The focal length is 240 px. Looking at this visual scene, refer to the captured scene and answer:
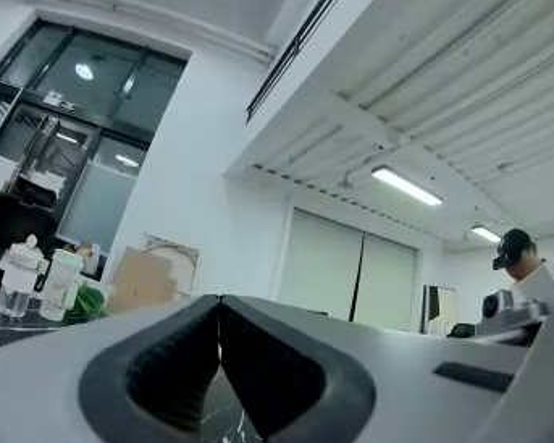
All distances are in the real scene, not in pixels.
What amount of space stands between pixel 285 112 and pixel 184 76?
2375 millimetres

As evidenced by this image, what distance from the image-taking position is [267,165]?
12.028ft

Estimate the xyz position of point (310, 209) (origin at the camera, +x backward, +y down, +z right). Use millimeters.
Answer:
(-4178, -197, 571)

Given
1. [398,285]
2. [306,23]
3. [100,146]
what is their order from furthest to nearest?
[398,285] → [100,146] → [306,23]

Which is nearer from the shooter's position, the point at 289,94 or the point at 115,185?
the point at 289,94

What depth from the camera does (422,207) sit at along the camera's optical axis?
13.864ft

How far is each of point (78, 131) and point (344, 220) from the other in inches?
186.63

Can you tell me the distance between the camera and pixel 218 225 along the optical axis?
3.394 meters

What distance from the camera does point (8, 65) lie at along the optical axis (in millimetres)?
2011

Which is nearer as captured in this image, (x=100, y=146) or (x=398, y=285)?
(x=100, y=146)

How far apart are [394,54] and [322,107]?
0.726m

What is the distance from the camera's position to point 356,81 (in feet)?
6.122

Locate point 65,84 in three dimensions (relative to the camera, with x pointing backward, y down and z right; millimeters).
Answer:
(-2591, -2169, -3380)

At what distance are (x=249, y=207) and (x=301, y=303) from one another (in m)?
1.774

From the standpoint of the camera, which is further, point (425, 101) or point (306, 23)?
point (306, 23)

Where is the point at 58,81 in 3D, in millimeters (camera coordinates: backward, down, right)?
(-2534, -2233, -3507)

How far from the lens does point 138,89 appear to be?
10.521 ft

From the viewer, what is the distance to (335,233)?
4.504 metres

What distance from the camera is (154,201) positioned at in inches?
117.48

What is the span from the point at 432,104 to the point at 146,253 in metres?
3.455

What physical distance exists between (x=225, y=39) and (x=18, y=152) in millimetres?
3912

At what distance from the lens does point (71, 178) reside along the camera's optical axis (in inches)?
104.44

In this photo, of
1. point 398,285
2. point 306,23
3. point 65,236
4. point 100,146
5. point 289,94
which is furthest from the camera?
point 398,285
